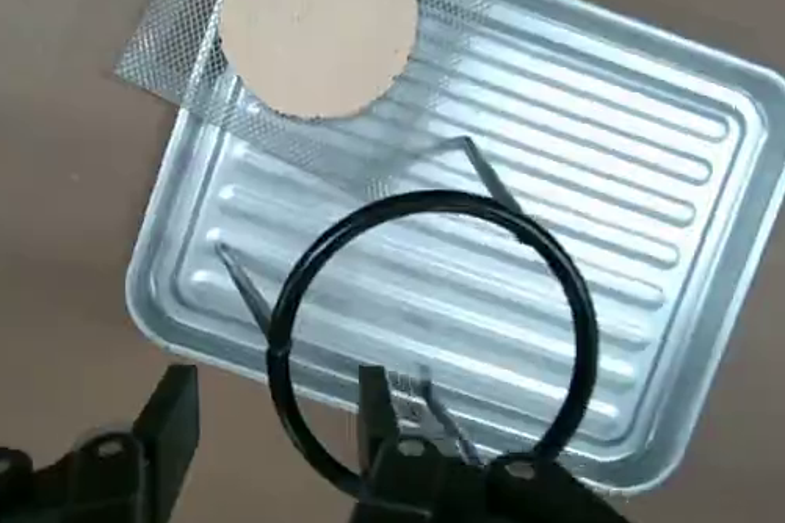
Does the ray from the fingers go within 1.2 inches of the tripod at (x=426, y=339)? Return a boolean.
False
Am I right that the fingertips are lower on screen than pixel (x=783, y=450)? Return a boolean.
False.
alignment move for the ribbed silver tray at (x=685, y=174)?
Right: 6.9 inches and up: 1.8 inches.
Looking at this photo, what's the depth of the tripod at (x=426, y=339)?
Approx. 10.8 inches.
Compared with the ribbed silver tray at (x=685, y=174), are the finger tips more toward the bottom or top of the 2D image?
Bottom.
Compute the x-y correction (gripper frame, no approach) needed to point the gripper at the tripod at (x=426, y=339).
Right: 2.3 inches and down: 1.1 inches.
